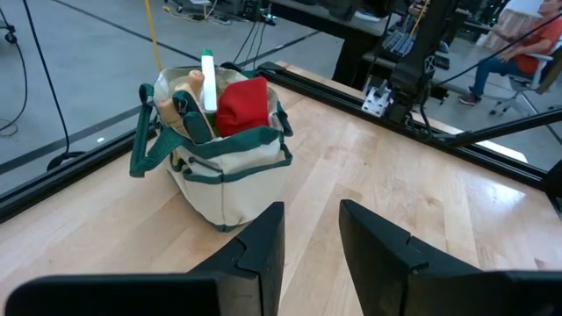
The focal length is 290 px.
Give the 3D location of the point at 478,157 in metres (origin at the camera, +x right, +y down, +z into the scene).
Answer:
(0.450, -0.008, 0.650)

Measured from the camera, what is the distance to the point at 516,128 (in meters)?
0.59

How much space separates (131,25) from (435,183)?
12.626ft

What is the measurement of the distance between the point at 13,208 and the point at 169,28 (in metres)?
3.81

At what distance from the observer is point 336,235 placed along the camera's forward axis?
0.39m

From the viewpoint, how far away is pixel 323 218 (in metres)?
0.41

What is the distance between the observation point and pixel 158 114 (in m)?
0.27

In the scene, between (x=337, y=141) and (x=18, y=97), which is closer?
(x=337, y=141)

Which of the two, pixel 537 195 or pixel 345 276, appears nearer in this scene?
pixel 345 276

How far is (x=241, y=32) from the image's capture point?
4.04 meters

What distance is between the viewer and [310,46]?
13.454 ft

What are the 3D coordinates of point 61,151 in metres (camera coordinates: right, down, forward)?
(-1.217, -0.052, 1.548)

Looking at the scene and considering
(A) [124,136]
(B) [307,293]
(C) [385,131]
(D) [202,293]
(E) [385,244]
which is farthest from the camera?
(C) [385,131]

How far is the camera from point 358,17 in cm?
99.7

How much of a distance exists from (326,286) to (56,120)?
2.05 meters

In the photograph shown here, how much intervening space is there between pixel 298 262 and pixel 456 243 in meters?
0.26

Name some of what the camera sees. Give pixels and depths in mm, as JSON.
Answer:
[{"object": "red glove", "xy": [241, 104], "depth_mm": 324}, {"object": "green-white bottle", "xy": [208, 81], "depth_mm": 324}]

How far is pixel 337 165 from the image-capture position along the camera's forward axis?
0.53 meters
